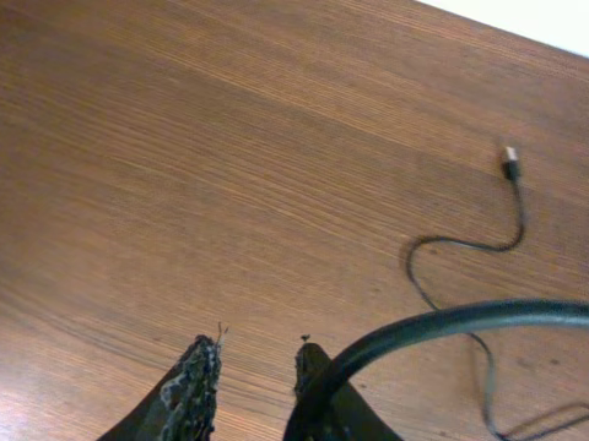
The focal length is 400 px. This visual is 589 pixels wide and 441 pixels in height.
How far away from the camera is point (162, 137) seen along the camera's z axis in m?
0.366

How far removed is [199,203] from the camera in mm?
361

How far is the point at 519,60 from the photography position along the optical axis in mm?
411

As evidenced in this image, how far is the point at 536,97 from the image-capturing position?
0.407m

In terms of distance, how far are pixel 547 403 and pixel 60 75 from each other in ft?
1.771

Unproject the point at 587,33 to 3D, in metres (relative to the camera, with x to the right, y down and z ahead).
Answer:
(0.274, -0.176, 0.393)

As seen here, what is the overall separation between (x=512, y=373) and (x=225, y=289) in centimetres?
26.6

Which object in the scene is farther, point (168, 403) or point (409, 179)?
point (409, 179)

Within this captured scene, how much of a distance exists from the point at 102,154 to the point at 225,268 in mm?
157

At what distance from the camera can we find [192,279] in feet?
1.151

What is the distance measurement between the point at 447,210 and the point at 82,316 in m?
0.344

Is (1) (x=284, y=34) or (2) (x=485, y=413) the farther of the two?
(1) (x=284, y=34)

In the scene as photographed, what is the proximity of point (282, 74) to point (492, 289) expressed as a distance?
0.281 metres

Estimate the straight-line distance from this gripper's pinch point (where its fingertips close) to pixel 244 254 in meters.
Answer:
0.266

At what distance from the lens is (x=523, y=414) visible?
36.2 cm

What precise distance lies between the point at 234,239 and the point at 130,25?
236mm

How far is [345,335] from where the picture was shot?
0.357 meters

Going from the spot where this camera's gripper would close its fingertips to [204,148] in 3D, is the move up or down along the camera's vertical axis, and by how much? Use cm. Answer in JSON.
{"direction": "up", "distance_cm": 10.1}

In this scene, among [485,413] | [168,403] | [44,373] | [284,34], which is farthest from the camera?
[284,34]

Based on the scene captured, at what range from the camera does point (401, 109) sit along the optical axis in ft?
1.285

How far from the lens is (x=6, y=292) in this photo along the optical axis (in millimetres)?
334

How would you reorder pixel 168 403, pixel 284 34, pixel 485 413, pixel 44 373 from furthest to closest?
pixel 284 34 > pixel 485 413 > pixel 44 373 > pixel 168 403

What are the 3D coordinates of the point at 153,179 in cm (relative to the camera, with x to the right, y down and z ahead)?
(-13.0, -3.8, 36.0)

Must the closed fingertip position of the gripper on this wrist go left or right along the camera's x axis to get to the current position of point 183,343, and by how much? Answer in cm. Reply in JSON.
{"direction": "left", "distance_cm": 8.9}

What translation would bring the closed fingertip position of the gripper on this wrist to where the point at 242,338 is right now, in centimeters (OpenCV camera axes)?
(-3.8, 7.0, 25.3)

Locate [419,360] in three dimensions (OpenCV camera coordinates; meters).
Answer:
(0.109, 0.124, 0.360)
